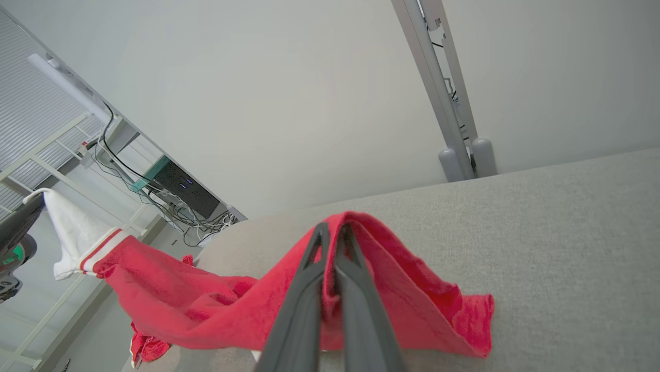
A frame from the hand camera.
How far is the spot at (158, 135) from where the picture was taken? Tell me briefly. 88.8 cm from the camera.
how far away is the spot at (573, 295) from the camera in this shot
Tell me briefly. About 18.4 cm.
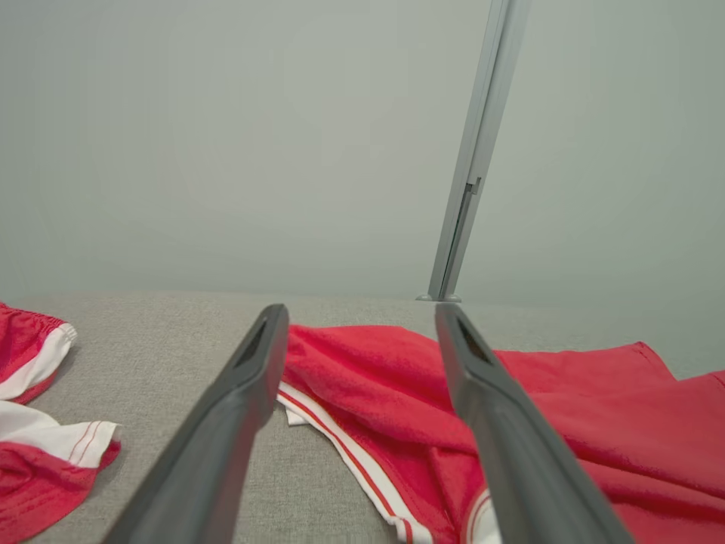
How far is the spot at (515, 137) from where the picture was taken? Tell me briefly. 70.0 cm from the camera.
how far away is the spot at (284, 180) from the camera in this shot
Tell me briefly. About 66.6 cm.
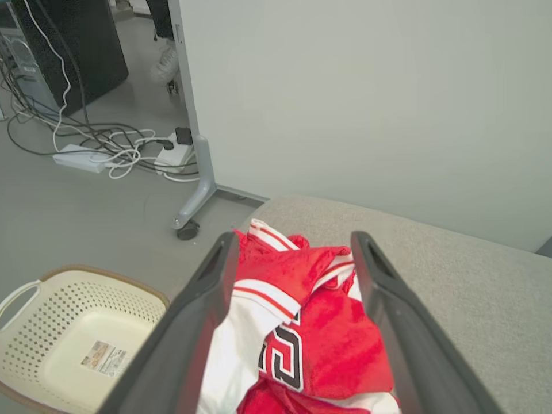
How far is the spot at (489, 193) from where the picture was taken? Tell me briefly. 55.3 cm from the camera.
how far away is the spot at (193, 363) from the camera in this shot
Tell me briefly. About 6.7 cm.
